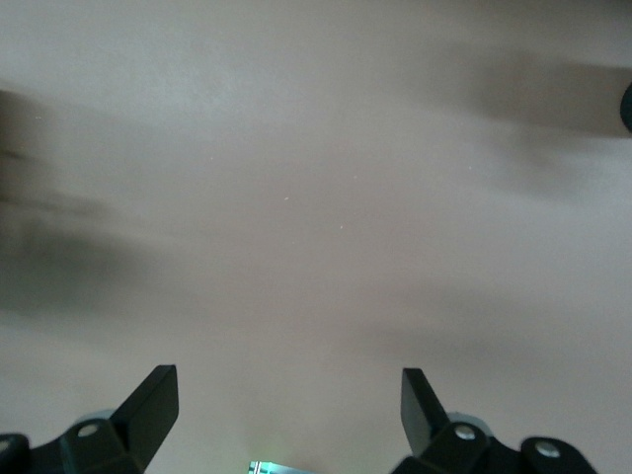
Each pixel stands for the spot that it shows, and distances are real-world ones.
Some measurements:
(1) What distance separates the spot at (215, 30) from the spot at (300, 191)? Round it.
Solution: distance from the spot at (215, 30) to the spot at (300, 191) is roughly 0.27 meters
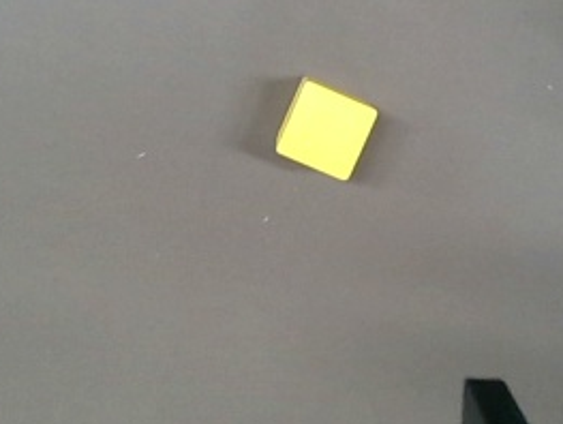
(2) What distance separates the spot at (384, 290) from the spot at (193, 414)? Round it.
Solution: distance from the spot at (384, 290) to the spot at (193, 414) is roughly 0.16 meters
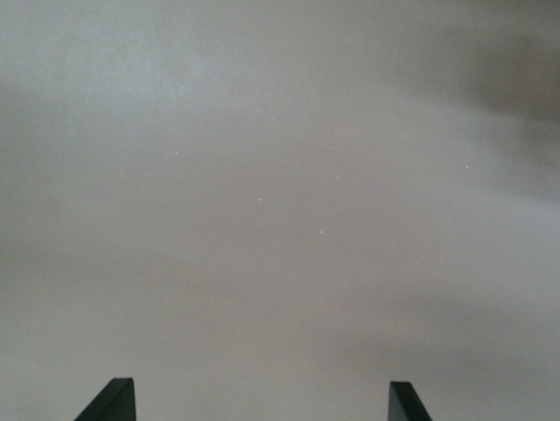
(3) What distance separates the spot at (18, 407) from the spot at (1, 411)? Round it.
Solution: distance from the spot at (18, 407) to the spot at (1, 411) is roughly 0.03 meters
